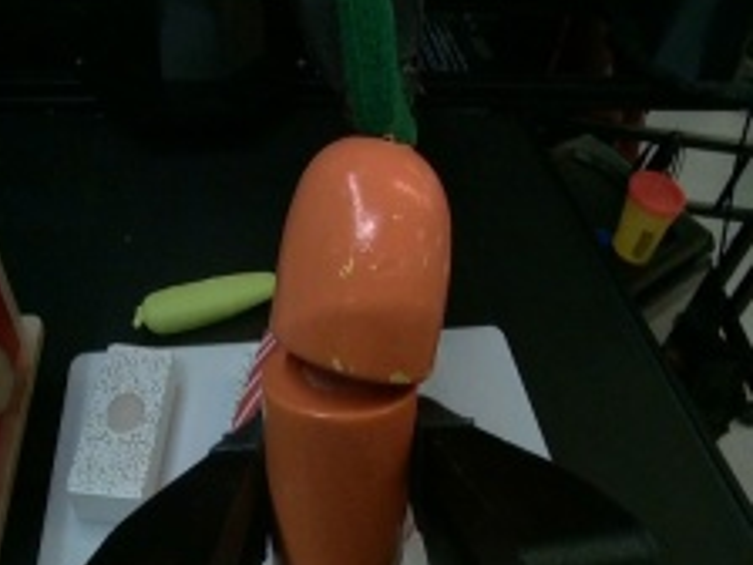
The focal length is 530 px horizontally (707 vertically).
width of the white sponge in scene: 1.5 inches
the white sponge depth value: 10.2 inches
